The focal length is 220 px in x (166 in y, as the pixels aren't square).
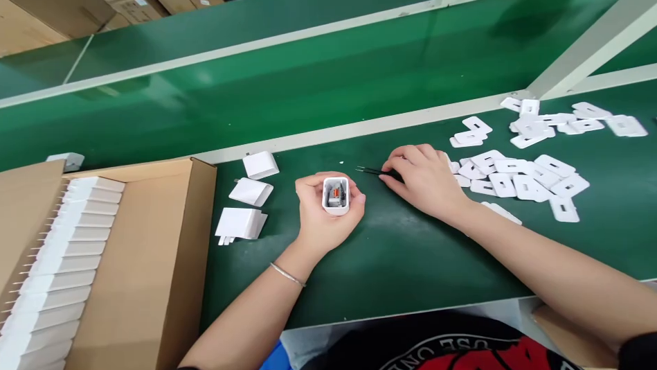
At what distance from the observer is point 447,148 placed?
36.2 cm

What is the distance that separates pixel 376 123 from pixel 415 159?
14.7cm

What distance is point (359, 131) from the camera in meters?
0.40

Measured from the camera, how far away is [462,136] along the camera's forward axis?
0.36 metres

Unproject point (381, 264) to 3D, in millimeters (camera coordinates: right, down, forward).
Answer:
(75, 147, 326)

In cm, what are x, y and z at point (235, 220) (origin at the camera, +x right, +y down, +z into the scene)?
(-13.4, 6.7, 32.8)

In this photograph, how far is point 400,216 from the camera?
1.109 feet

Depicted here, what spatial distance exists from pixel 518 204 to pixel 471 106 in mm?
234

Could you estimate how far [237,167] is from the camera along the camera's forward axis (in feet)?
1.35

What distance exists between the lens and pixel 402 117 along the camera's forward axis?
391 millimetres

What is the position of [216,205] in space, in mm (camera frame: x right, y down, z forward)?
(-199, 46, 405)

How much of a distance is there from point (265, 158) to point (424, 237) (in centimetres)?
30.6

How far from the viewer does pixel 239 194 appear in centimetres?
37.1

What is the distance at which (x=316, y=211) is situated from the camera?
10.23 inches

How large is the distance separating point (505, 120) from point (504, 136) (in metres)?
0.04

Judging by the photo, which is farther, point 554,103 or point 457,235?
point 554,103

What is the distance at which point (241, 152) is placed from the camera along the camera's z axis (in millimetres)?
423

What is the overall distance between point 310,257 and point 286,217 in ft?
0.39

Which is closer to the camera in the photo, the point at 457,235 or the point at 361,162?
the point at 457,235

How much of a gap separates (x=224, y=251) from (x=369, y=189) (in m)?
0.26
